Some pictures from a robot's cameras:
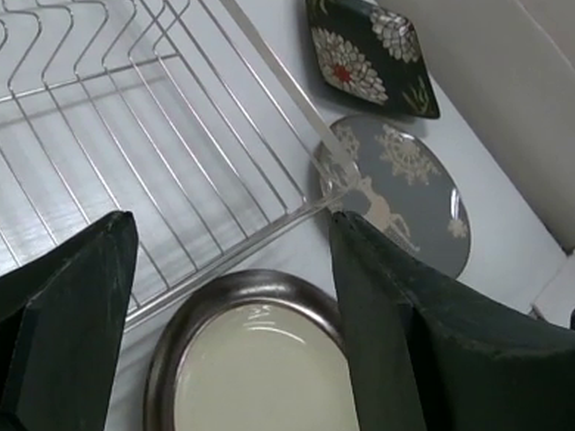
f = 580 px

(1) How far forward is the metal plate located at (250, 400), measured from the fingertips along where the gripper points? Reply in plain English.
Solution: About 5.1 centimetres.
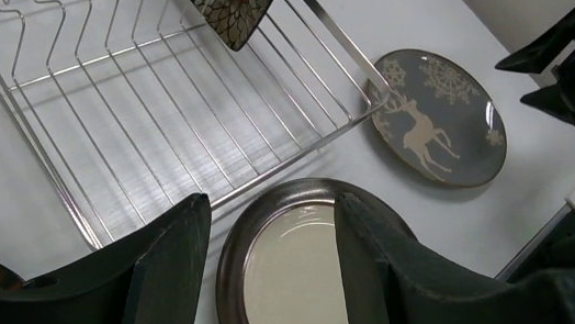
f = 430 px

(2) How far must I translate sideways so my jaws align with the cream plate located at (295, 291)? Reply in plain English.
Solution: From here, 1.4 centimetres right.
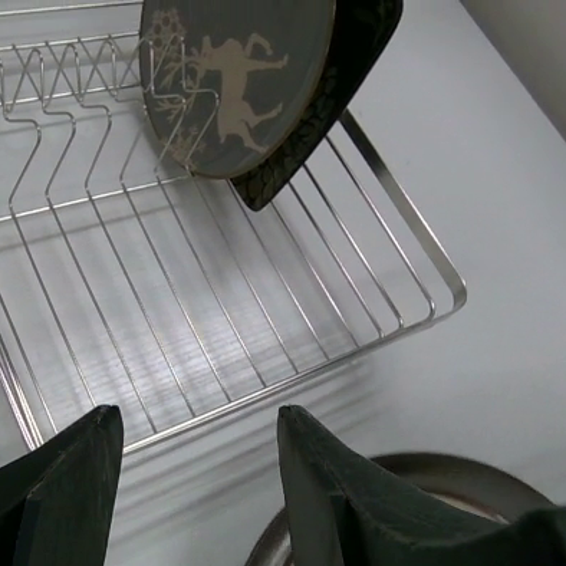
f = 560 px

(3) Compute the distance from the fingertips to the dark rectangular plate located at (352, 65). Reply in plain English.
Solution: Close to 30.0 centimetres.
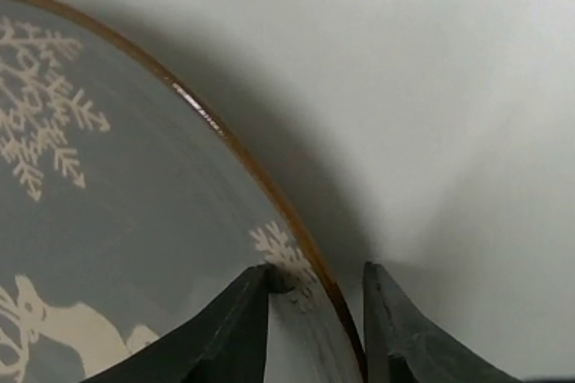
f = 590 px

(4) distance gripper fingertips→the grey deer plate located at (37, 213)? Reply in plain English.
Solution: That's about 9.7 centimetres.
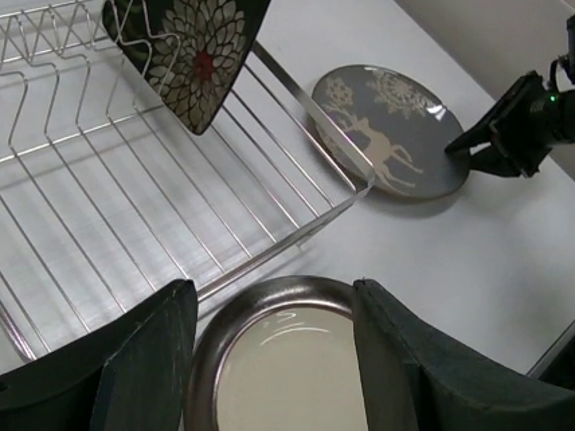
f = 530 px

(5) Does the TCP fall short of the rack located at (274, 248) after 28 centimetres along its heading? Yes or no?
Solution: no
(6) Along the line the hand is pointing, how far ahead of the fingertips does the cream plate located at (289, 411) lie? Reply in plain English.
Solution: About 7.1 centimetres, forward only.
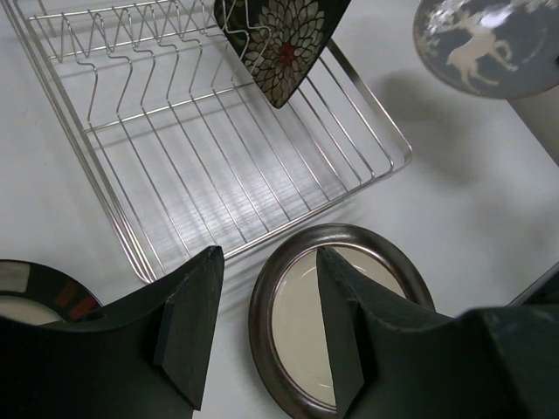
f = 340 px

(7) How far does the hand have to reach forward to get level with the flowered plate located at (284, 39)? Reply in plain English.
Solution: Looks like 33.6 centimetres.
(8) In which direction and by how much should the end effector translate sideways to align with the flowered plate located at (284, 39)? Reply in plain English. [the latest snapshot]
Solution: Estimate: 1.0 centimetres right.
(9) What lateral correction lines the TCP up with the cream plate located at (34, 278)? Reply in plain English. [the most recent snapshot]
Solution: My estimate is 21.8 centimetres left.
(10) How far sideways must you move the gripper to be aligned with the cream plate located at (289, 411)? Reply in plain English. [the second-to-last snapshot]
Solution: That's 0.4 centimetres right.
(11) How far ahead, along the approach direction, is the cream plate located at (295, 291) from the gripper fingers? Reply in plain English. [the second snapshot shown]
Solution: About 7.2 centimetres, forward only.
